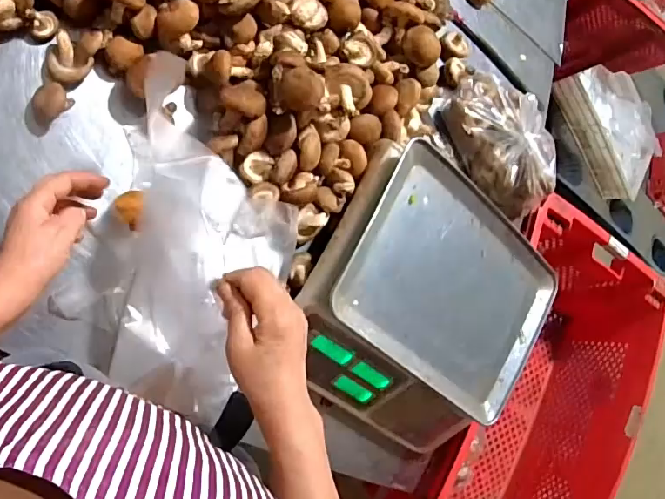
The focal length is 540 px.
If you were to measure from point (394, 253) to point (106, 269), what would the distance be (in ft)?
1.092

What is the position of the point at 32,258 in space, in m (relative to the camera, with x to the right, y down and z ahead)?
(-0.233, 0.006, 0.372)

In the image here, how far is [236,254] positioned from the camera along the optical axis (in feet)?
2.030

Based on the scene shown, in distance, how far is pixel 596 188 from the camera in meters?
2.041

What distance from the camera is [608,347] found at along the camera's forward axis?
3.489 ft

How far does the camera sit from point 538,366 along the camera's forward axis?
1212 mm

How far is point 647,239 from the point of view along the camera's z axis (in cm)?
230.5

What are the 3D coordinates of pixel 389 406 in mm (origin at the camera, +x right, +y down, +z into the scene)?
(85, 207, 702)

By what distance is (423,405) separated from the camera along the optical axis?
70.4 cm

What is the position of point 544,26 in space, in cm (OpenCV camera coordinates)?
(44.3, -42.0, 92.4)

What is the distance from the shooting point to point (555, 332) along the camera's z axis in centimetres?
124.4

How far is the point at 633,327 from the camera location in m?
1.006

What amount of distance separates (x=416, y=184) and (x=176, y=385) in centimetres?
37.2

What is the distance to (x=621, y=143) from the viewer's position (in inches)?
77.97
